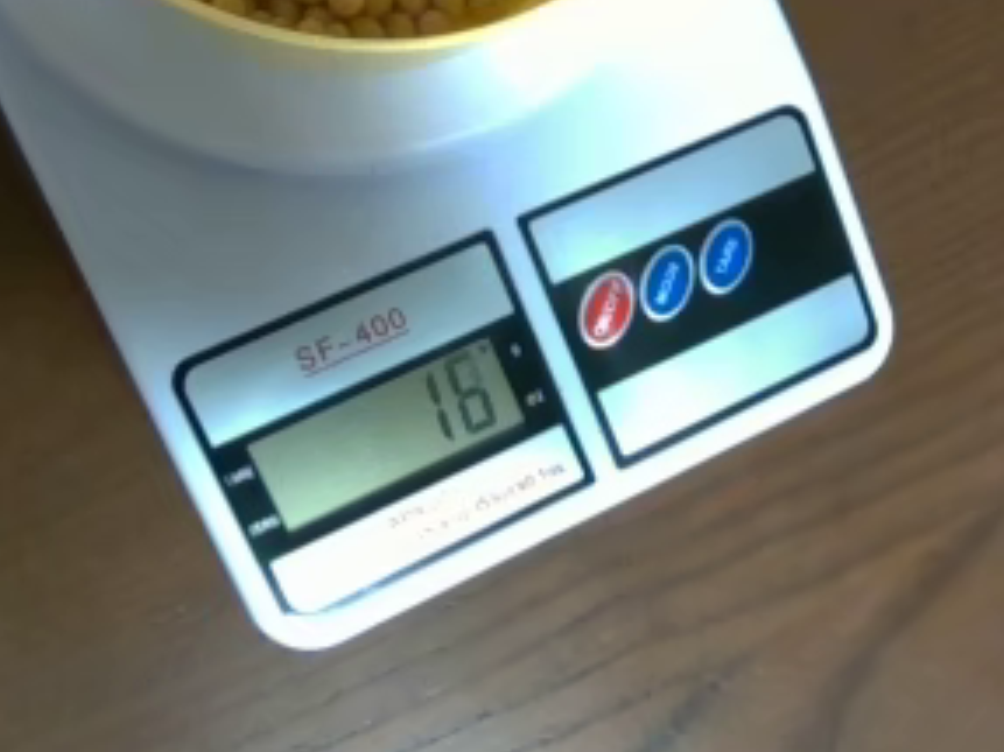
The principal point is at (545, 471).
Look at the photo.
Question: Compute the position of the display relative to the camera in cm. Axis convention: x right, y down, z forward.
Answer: (-2.1, -1.2, 22.5)

